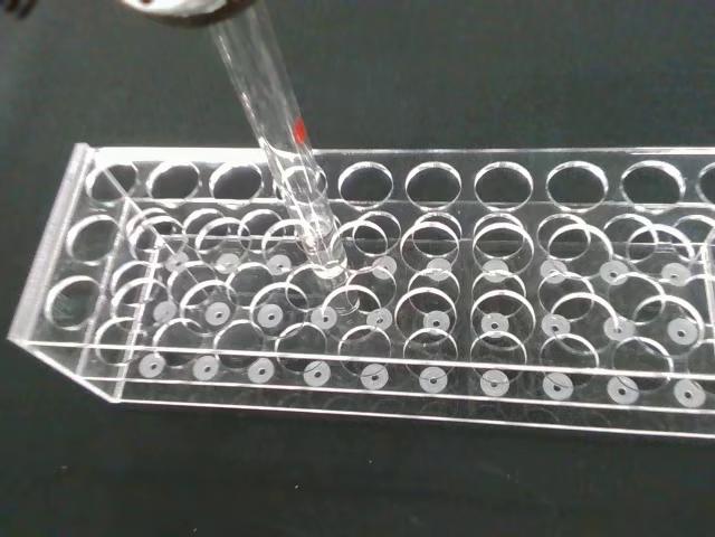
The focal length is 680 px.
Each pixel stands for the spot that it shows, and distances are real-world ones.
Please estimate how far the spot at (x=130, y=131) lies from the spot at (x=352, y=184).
12.7 centimeters.
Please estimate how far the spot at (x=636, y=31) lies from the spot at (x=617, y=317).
16.2 centimeters.
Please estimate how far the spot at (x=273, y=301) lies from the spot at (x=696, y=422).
17.3 centimeters.
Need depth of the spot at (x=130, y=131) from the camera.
36.3 centimeters.
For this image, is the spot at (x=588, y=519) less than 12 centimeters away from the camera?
No.
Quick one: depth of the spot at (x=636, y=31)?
35.0 centimeters.
